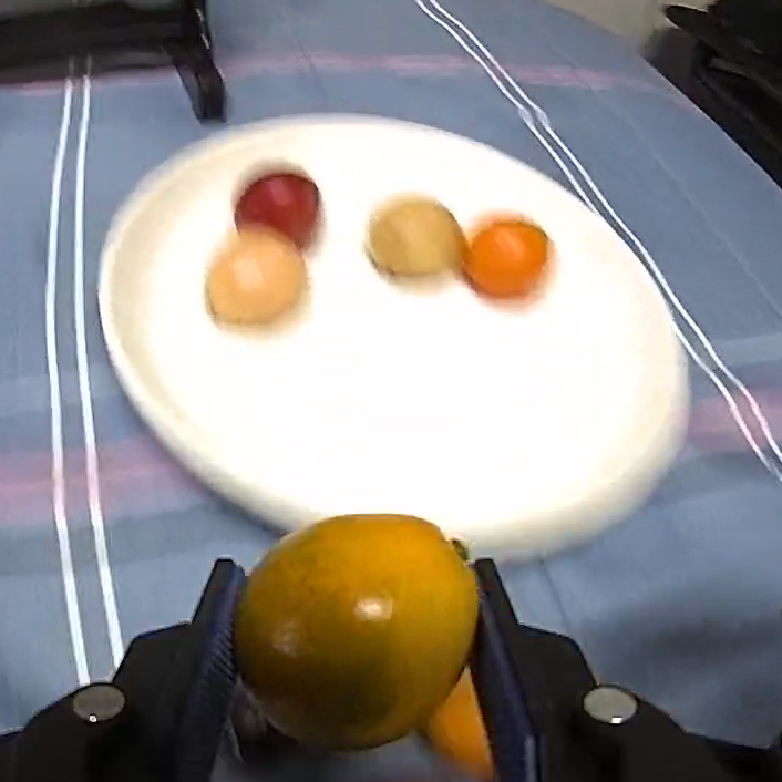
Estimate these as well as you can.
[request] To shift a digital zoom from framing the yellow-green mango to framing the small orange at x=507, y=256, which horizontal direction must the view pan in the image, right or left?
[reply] right
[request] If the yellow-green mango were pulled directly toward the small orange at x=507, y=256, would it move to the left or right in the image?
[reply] right
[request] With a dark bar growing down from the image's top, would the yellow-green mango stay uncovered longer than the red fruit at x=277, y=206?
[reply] yes
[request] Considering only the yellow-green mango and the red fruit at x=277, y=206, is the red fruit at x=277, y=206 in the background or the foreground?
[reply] the background
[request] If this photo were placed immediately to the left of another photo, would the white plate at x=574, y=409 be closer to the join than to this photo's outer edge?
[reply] yes
